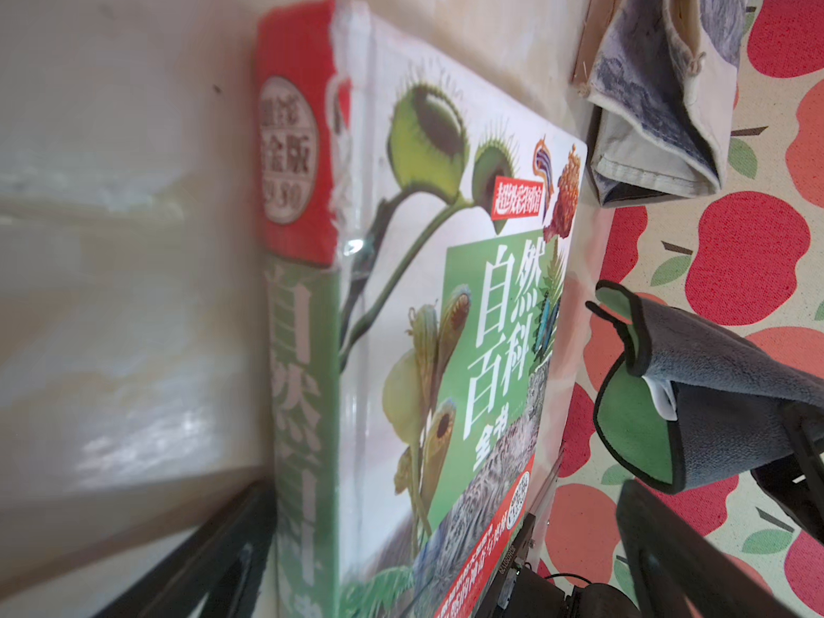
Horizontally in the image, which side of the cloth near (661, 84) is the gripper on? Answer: left
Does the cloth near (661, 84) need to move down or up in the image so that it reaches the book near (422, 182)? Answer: down
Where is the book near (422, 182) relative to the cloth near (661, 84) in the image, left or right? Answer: left
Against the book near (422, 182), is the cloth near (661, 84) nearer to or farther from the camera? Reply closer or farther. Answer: farther
